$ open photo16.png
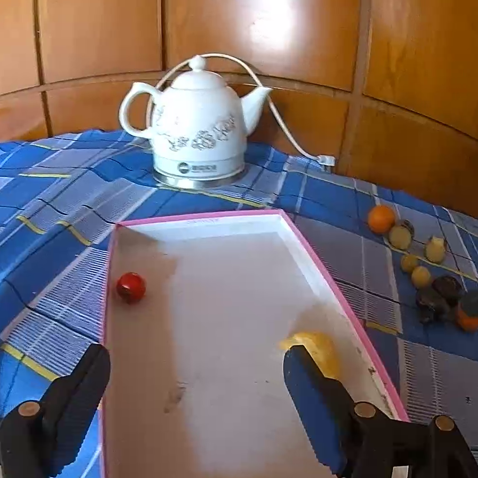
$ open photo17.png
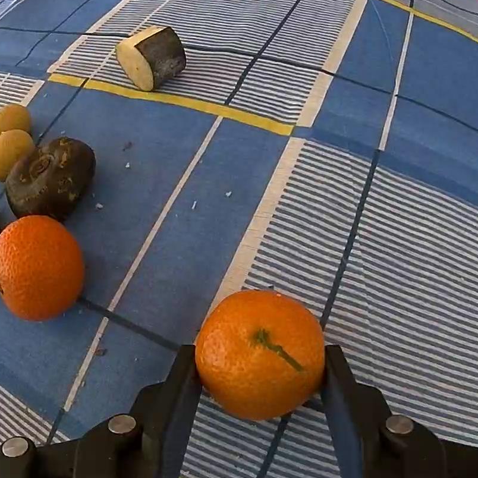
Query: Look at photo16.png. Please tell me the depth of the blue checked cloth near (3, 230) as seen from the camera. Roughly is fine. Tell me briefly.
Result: Approximately 34 centimetres.
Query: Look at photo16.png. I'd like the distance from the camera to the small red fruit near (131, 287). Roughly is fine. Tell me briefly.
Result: About 25 centimetres.
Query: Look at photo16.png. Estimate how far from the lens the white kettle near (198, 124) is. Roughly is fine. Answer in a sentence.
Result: The depth is 38 centimetres.
